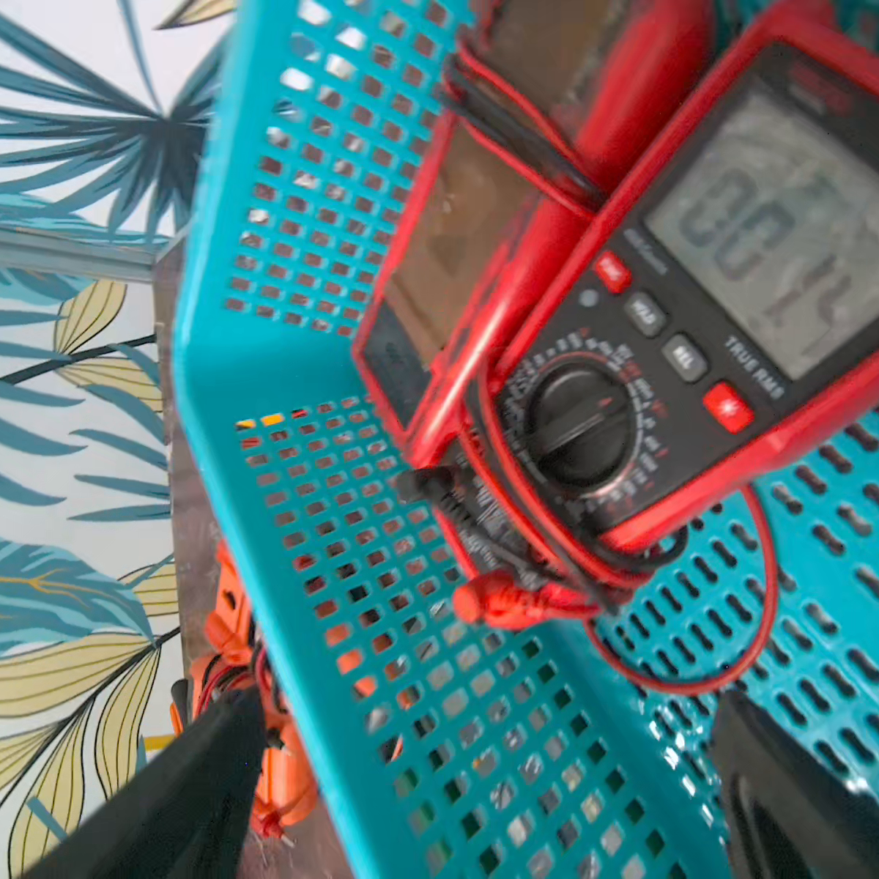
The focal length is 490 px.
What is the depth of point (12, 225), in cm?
54.3
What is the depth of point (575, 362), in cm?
15.0
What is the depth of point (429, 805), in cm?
16.2
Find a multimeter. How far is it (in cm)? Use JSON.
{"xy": [825, 227], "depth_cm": 11.0}
